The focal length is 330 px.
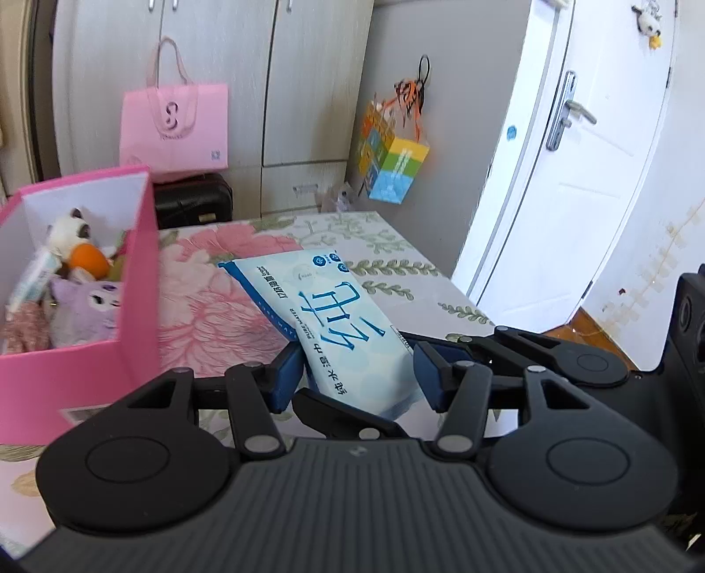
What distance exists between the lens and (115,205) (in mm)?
322

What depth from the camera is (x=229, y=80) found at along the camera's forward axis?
2.690ft

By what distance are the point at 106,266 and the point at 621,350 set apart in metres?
1.799

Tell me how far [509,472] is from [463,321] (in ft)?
1.090

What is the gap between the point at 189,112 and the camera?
0.735 meters

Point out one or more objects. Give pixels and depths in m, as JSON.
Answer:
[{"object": "wet wipes pack", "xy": [348, 326], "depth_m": 0.163}]

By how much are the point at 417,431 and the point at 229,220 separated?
2.614ft

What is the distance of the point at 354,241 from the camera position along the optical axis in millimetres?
466

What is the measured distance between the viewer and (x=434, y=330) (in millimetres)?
344

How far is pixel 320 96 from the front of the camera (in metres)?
1.005

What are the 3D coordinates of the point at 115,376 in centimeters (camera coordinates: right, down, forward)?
(-13.5, 5.8, 14.1)

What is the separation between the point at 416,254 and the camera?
1.536ft

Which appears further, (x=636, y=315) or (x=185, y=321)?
(x=636, y=315)

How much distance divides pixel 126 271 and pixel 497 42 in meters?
0.783

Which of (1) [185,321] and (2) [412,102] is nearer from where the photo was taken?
(1) [185,321]

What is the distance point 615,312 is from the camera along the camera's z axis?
118.0 centimetres

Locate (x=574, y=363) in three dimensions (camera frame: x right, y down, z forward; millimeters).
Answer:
(111, 47, 136)

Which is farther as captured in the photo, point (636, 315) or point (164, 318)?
point (636, 315)
